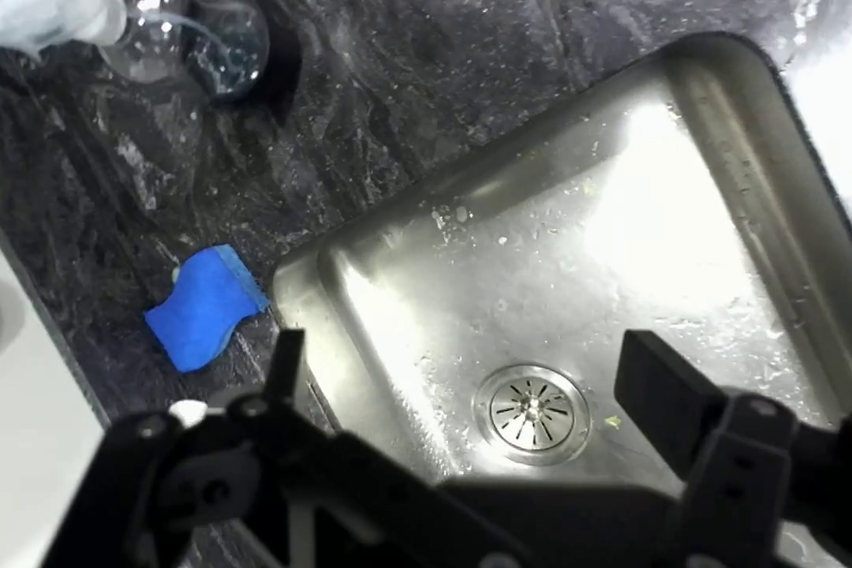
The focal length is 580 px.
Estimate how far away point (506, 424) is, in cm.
61.5
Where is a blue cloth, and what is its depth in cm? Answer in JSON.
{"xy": [215, 298], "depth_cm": 49.8}
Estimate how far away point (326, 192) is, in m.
0.460
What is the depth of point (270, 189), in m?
0.477
